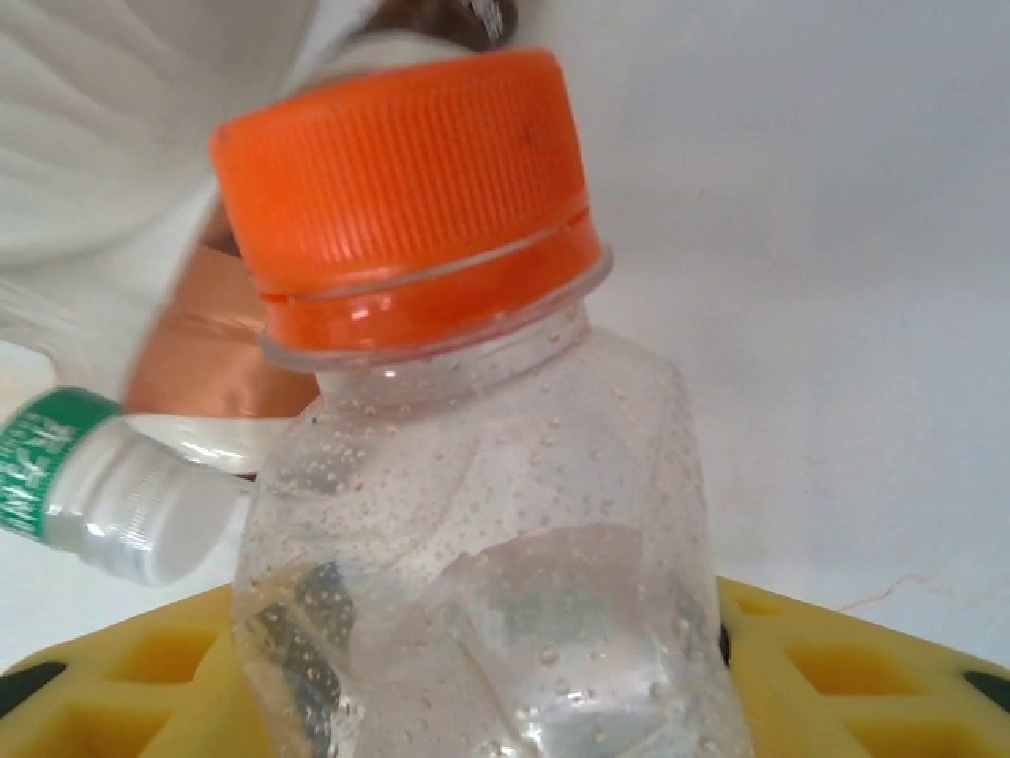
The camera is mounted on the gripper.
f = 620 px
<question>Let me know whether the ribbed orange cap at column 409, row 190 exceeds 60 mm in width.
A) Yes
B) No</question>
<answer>B)</answer>
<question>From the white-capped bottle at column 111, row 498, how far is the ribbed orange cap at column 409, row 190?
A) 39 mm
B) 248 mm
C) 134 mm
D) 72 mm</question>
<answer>C)</answer>
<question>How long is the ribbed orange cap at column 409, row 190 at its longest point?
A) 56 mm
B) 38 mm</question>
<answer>B)</answer>
